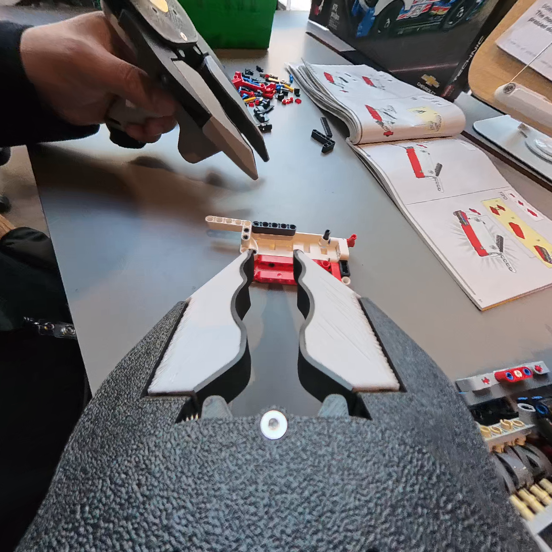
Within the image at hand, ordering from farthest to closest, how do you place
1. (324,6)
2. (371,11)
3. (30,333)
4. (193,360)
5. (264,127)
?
(324,6), (371,11), (264,127), (30,333), (193,360)

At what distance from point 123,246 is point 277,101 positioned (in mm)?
330

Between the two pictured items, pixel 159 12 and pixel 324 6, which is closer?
pixel 159 12

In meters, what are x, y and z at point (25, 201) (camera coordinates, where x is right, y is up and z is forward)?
(-1.113, 0.330, 1.028)

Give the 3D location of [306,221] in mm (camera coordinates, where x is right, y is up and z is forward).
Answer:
(31, 57, 242)

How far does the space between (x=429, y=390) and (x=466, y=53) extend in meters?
0.583

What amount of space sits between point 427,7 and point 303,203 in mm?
485

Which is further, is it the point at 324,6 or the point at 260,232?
the point at 324,6

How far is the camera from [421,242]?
0.249m

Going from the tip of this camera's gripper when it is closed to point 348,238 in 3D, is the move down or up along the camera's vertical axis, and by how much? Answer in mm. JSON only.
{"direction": "up", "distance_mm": 21}

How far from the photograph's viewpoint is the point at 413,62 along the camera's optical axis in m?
0.454

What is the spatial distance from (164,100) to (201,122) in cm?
3.8

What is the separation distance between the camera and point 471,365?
7.24 inches

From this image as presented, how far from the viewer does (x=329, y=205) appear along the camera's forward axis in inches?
10.21

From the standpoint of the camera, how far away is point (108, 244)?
19.7 centimetres

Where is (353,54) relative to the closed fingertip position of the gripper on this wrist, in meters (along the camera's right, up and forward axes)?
(0.177, 0.491, 0.375)

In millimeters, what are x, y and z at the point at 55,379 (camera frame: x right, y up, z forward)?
(-146, -68, 153)

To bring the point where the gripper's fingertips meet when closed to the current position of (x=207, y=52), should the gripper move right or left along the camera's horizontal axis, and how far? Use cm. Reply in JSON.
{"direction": "left", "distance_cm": 6.3}

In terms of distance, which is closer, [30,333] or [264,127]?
[30,333]

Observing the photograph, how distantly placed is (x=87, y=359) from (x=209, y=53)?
0.911 feet

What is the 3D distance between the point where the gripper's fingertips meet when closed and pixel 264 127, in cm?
24.9

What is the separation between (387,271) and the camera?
0.222 m

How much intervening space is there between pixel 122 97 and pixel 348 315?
0.253 m

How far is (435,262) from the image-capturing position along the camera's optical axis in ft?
0.780

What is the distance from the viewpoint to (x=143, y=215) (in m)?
0.218

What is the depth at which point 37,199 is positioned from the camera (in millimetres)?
1043

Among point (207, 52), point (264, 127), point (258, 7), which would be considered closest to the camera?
point (207, 52)
